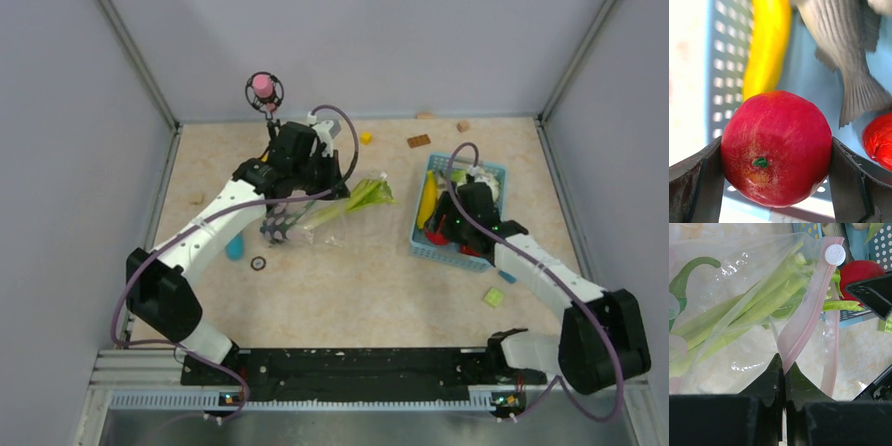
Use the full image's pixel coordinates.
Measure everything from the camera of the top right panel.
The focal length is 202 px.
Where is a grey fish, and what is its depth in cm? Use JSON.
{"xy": [847, 56], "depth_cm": 17.6}
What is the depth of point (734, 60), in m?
0.240
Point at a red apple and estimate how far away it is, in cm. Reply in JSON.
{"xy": [775, 146], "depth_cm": 10.4}
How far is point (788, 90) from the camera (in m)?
0.226
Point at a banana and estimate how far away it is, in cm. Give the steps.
Position in the image: (766, 44)
Edges: (750, 49), (785, 53)
Size in pixels = √((785 - 750)² + (53 - 49)²) = 35 px
Physical size ≈ 3.4 cm
Depth = focal length × physical size / size in pixels = 202 × 3.4 / 35 = 19.6 cm
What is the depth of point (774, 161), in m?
0.104
